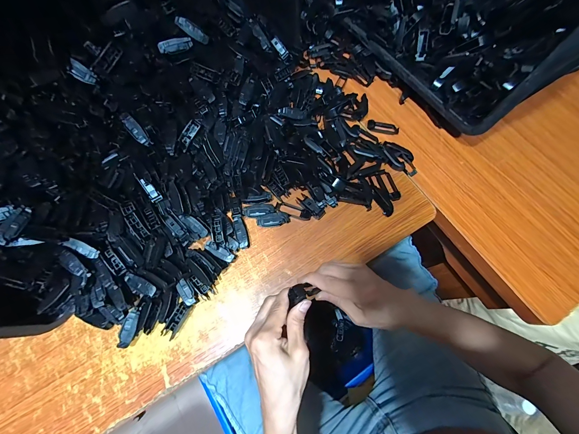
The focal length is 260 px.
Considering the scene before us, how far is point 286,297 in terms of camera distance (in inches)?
11.16

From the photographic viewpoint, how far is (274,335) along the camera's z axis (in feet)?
0.818

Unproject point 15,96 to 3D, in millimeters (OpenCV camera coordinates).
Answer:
(-302, -133, 279)

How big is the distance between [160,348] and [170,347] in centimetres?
1.3

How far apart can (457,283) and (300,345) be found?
42.6 cm

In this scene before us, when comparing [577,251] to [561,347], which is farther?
[561,347]

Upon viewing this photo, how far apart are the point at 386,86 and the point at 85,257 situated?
0.568m

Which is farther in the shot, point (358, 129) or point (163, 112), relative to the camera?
point (358, 129)

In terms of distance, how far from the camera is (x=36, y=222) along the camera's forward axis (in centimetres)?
31.2

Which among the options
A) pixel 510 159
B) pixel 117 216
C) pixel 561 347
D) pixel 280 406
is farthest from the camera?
pixel 561 347

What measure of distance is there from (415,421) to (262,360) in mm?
287

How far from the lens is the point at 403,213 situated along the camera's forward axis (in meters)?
0.400

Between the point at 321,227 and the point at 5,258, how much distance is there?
1.304 feet

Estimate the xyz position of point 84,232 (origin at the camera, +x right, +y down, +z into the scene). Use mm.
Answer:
(-272, 20, 338)

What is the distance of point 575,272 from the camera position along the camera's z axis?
36.9 cm

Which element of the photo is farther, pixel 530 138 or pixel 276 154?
pixel 530 138

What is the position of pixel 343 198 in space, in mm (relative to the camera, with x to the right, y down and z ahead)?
(85, -29, 397)

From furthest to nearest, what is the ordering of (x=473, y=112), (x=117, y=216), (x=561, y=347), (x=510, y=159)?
1. (x=561, y=347)
2. (x=510, y=159)
3. (x=473, y=112)
4. (x=117, y=216)

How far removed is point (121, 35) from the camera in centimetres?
34.6

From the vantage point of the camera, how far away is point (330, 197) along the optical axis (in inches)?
15.50

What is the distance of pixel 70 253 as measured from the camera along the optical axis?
1.035 feet

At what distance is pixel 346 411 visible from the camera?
42.4 centimetres

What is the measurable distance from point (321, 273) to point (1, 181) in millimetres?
388
